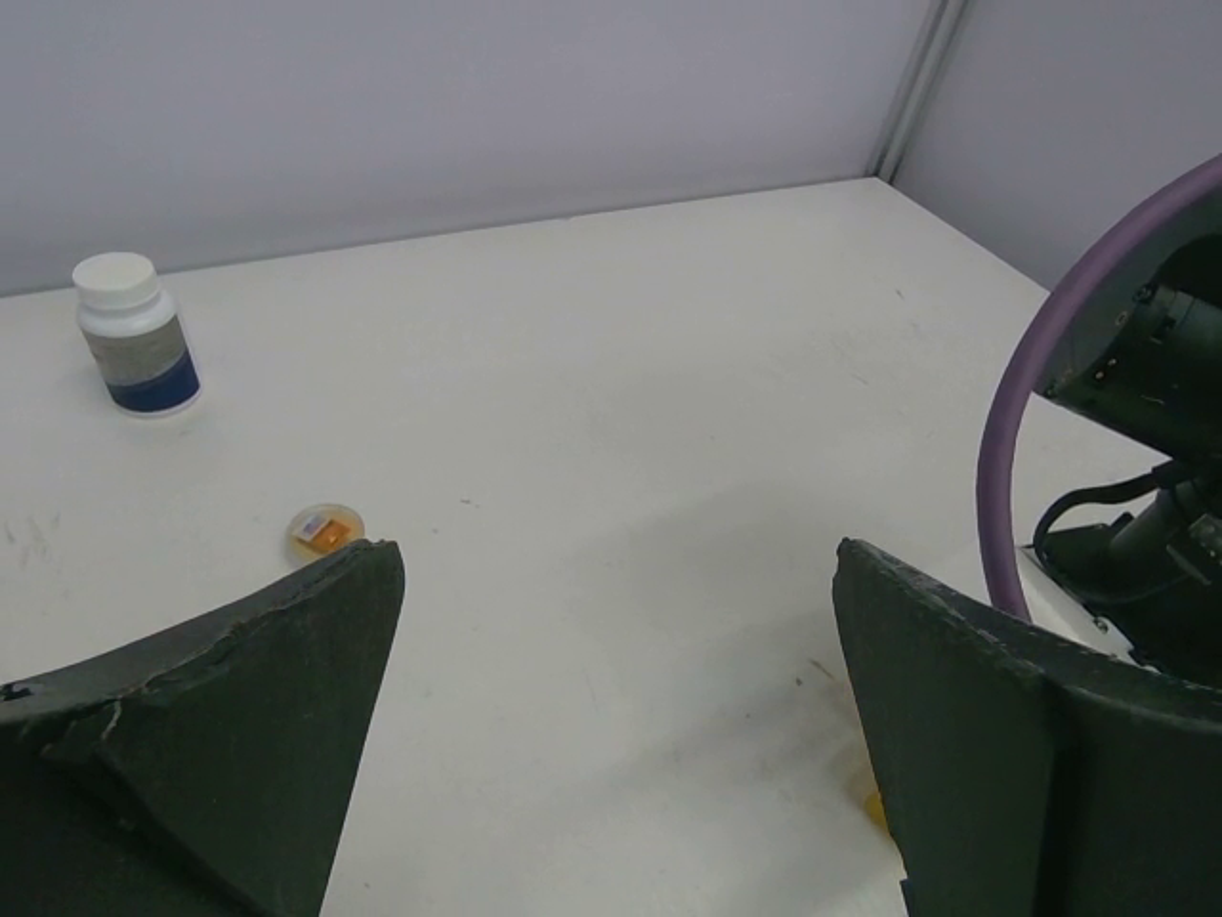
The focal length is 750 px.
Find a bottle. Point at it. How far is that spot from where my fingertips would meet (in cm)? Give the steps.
Where the fingertips would meet: at (612, 556), depth ≈ 14.9 cm
Bottle: at (125, 314), depth ≈ 40.3 cm
Forward = object depth − fingertip depth = 40.3 − 14.9 = 25.4 cm
Right of the fingertips ≈ -26.5 cm
Down from the fingertips ≈ -10.0 cm
Straight-line distance = √(forward² + right² + down²) = √(25.4² + (-26.5)² + (-10.0)²) = 38.0 cm
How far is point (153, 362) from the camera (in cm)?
42.5
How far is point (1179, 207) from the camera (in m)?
0.193
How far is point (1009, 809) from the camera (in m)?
0.081
